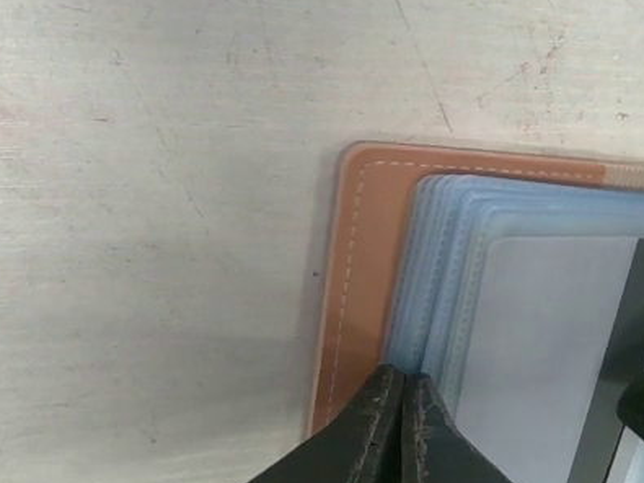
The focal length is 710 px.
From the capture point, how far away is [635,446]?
169 millimetres

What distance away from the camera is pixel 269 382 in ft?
0.500

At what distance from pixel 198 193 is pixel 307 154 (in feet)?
0.069

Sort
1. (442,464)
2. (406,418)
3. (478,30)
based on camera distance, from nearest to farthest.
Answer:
(442,464) → (406,418) → (478,30)

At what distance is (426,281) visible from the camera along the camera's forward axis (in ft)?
0.468

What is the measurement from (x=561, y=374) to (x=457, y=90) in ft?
0.224

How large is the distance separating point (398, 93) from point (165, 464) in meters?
0.091

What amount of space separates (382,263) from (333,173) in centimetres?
2.2

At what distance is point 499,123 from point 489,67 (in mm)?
11

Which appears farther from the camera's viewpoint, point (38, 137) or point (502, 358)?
point (502, 358)

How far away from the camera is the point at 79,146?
12.4cm

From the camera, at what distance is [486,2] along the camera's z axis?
131 mm

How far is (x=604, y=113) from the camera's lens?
5.75 inches

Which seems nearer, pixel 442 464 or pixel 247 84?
pixel 442 464

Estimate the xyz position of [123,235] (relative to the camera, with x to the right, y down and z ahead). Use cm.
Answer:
(-3.5, -0.1, 13.2)

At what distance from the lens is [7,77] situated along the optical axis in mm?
118

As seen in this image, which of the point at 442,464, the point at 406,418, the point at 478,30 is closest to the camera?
the point at 442,464

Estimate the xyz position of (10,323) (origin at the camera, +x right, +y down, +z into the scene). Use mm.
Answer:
(-55, 15, 133)

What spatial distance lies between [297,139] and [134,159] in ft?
0.093

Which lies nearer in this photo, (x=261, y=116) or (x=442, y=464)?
(x=442, y=464)

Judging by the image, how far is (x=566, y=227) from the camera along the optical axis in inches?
5.54

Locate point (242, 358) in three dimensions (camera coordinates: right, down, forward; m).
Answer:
(-0.016, 0.024, 0.148)

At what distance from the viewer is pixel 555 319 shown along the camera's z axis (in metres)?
0.149
